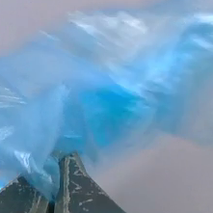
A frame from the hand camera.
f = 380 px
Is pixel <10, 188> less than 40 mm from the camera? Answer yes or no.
no
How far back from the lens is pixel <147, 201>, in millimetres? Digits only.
745
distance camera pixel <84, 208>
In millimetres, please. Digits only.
82
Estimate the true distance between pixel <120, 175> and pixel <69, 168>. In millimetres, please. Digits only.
580
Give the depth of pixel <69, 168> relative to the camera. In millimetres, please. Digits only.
111
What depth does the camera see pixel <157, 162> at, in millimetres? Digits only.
739
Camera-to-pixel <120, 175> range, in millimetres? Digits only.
681
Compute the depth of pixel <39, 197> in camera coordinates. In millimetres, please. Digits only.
89
